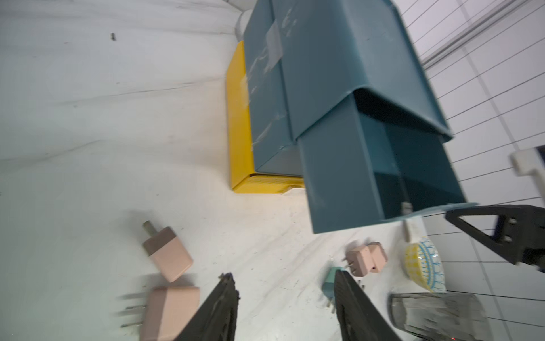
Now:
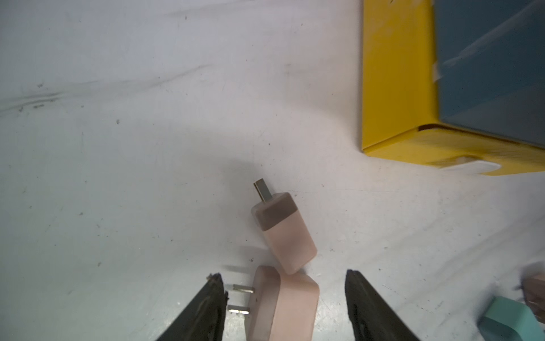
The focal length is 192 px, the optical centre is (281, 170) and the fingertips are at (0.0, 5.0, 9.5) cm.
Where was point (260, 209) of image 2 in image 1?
[148, 242]
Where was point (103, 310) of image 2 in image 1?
out of view
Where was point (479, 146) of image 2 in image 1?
[289, 180]
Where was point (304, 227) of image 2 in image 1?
[182, 248]
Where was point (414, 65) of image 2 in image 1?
[245, 141]
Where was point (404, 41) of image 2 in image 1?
[241, 127]
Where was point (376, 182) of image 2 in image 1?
[245, 209]
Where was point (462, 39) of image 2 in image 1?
[258, 132]
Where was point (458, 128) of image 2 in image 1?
[267, 174]
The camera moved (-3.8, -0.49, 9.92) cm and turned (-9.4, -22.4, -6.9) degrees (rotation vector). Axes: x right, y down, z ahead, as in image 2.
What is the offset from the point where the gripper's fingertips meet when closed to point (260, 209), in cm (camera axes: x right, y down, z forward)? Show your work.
Same point in image 1: (148, 242)
Lens distortion: small
With the camera's turn undone = (148, 242) rotated by (9.4, 22.4, 6.9) degrees = (238, 190)
Shift in x = 238 - 260 = -22 px
Pixels from centre = 238 - 281 = -43 px
Depth = (focal length * move right - pixels from centre * move ahead) / shift = (192 * (-3.8) - (-43) * 9.92) / (-22) = (-729.6 - (-426.56)) / (-22) = -303.04 / (-22) = 13.8 cm
Right of the camera ~ -1.5 cm
Down from the camera ~ 2.6 cm
From the fingertips = (right, down, depth) - fingertips = (-1.5, 2.6, 13.8) - (0.0, 5.0, 9.5) = (-1.5, -2.4, 4.3) cm
If I closed now, would that point be between the fingertips? no
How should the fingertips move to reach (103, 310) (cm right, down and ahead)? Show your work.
Same point in image 1: out of view, so can't triangulate
Depth by eye ~ 12.2 cm
Right of the camera ~ -11.4 cm
Down from the camera ~ 8.3 cm
From the fingertips = (right, down, depth) - fingertips = (-11.4, 8.3, 12.2) - (0.0, 5.0, 9.5) = (-11.4, 3.3, 2.7) cm
If I closed now, would that point be between the fingertips? no
